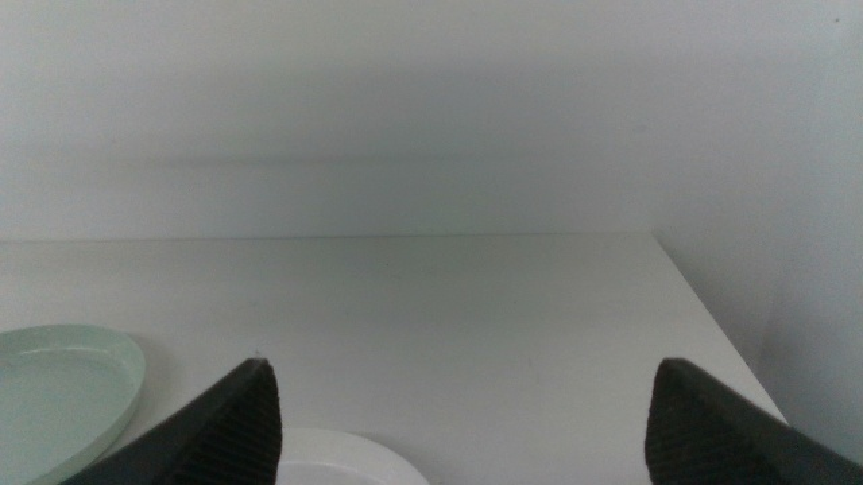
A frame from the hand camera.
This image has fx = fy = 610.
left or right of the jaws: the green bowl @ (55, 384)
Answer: Left
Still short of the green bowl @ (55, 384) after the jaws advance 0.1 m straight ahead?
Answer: Yes
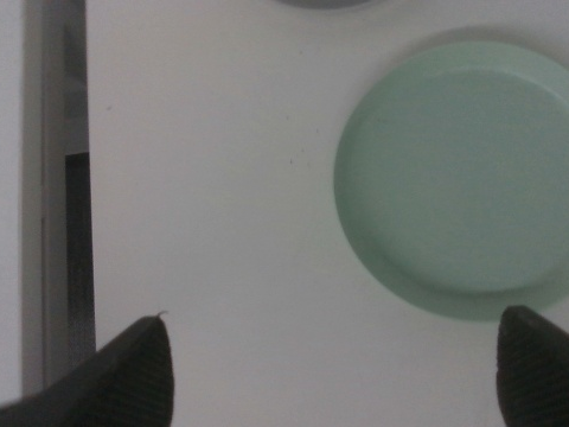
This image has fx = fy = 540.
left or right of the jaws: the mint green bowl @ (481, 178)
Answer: Right
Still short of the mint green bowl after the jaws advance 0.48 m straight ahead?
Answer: No
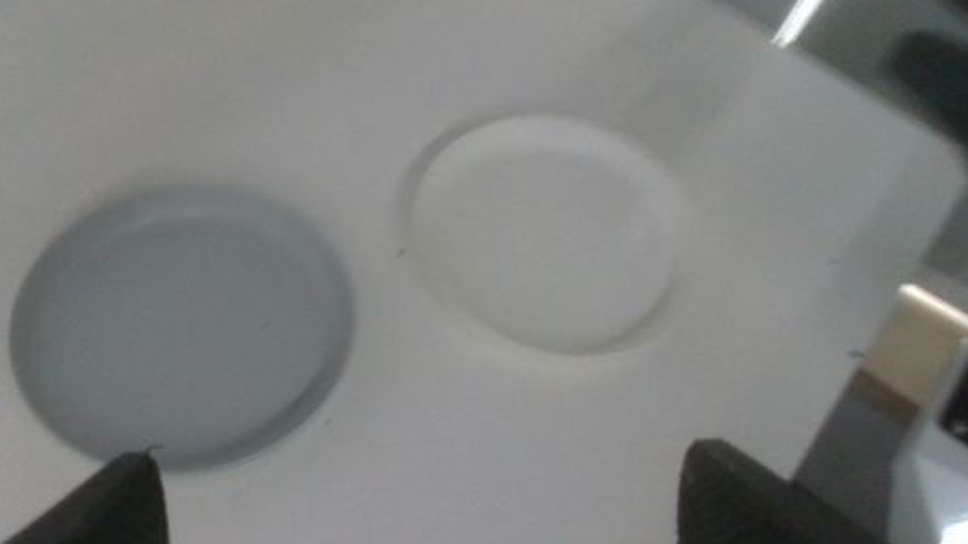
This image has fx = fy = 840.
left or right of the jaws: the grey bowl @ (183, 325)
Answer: Left
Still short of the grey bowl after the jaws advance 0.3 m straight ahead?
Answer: Yes
